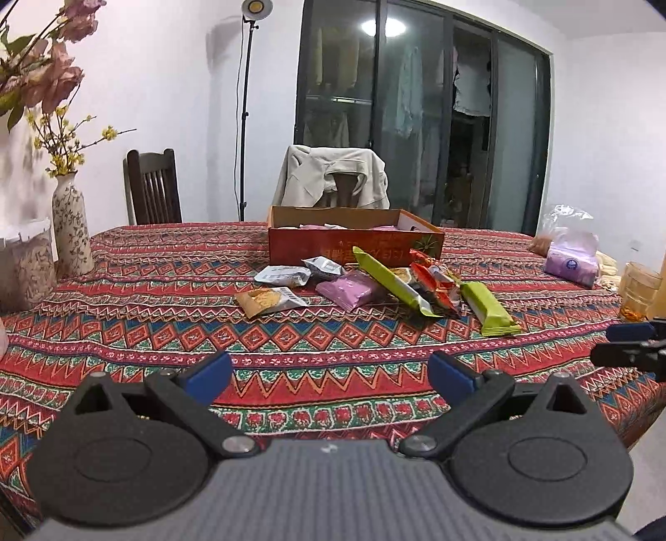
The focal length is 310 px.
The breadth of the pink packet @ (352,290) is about 7.0 cm.
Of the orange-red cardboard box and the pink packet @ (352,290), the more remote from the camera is the orange-red cardboard box.
